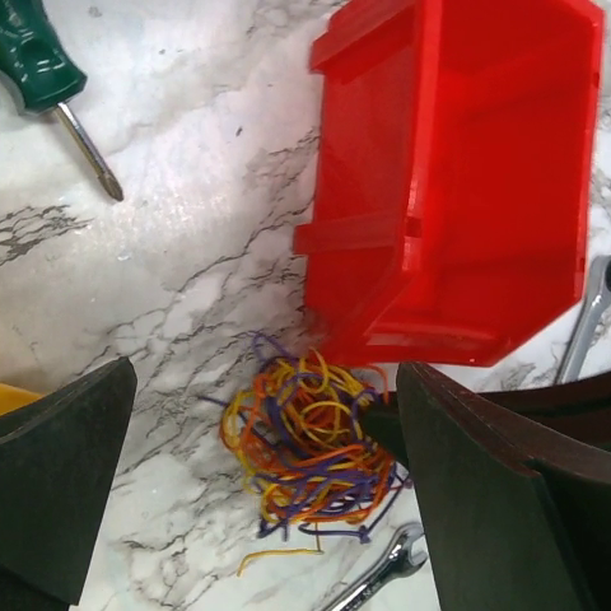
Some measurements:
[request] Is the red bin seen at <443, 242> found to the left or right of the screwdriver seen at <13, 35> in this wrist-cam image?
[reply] right
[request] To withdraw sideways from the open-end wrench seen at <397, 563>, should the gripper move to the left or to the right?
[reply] left
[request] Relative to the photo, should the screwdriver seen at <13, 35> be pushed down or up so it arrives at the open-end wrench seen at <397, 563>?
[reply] down
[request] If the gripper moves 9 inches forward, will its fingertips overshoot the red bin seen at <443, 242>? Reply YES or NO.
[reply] YES
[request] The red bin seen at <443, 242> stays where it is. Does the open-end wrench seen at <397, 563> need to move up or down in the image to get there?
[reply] up
